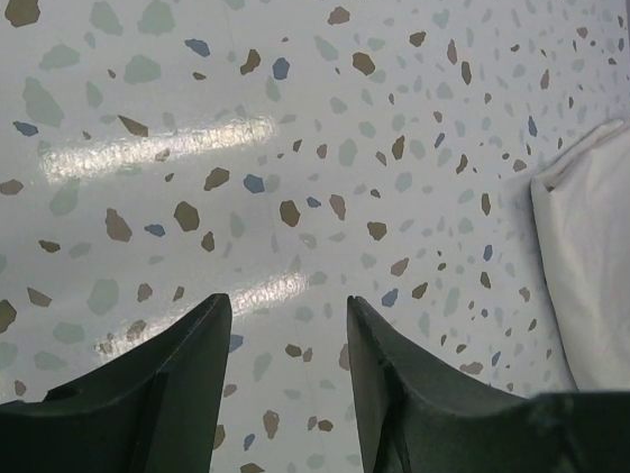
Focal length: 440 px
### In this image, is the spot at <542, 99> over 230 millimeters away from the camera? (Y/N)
Y

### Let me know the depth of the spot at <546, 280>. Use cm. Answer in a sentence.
The range from the camera to the spot at <546, 280> is 45.7 centimeters.

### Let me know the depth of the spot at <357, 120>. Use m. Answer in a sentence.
Measured from the camera, the spot at <357, 120> is 0.329 meters away.

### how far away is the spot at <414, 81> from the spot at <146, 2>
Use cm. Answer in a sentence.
Measured in 3D, the distance from the spot at <146, 2> to the spot at <414, 81> is 20.9 centimeters.

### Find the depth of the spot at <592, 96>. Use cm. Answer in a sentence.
The spot at <592, 96> is at a depth of 48.5 centimeters.

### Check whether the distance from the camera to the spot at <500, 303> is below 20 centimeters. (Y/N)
N

